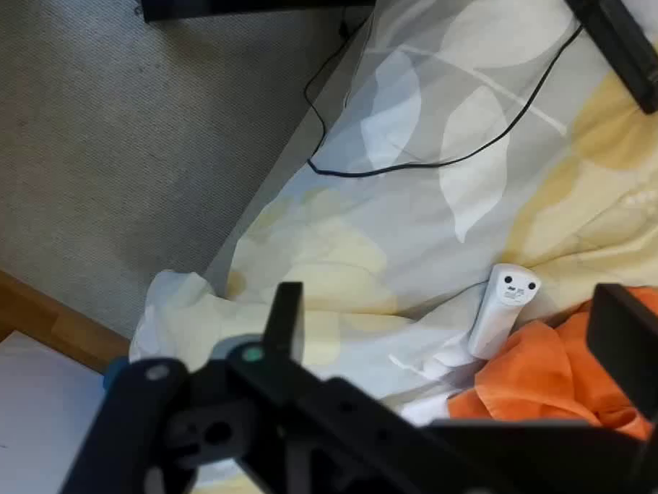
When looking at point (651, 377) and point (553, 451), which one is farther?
point (651, 377)

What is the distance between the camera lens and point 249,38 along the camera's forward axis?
124.4cm

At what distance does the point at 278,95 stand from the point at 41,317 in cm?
81.0

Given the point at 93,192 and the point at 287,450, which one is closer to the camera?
the point at 287,450

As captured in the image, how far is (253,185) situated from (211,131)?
0.16m

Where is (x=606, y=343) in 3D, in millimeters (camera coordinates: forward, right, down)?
(146, 77, 27)

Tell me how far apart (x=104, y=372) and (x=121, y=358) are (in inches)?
2.42

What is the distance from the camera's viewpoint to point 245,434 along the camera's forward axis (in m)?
0.12

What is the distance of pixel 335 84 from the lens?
0.98m

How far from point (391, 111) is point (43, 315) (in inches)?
43.84

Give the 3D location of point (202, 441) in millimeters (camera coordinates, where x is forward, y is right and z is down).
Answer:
(114, -27, 41)

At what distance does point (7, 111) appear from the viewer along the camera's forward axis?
4.050 ft

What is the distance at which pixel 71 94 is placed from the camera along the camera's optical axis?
48.83 inches

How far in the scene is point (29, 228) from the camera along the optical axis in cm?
130.4

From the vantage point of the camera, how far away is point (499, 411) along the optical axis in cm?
66.6

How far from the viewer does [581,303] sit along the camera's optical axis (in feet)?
2.27

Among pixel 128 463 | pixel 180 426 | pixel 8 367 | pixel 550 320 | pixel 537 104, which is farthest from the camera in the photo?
pixel 8 367

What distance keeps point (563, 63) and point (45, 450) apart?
3.958 feet

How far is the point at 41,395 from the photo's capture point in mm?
1252

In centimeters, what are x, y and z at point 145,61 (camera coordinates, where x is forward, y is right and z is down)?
(123.9, -42.4, -43.0)

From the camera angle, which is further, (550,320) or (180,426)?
(550,320)

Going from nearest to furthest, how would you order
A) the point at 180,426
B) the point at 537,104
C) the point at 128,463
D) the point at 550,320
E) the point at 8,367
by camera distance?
the point at 128,463
the point at 180,426
the point at 537,104
the point at 550,320
the point at 8,367

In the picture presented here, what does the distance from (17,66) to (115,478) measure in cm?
138.7
